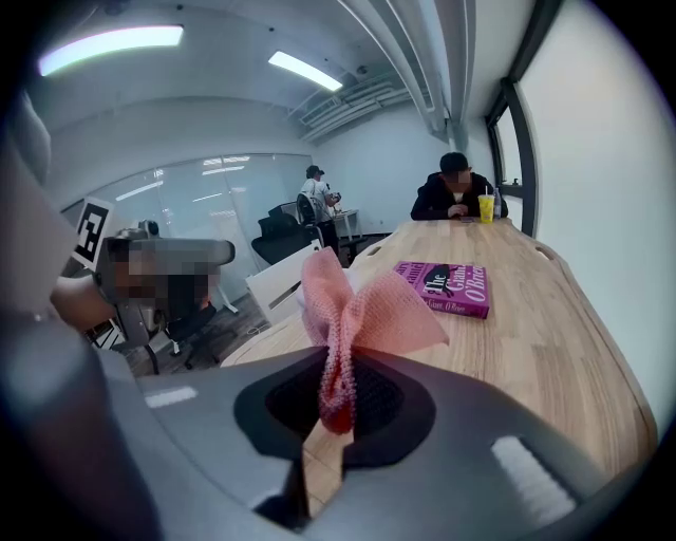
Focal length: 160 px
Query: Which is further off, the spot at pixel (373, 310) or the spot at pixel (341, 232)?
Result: spot at pixel (341, 232)
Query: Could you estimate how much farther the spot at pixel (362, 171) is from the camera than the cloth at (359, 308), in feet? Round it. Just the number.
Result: 10
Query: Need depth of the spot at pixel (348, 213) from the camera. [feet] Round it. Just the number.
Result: 11
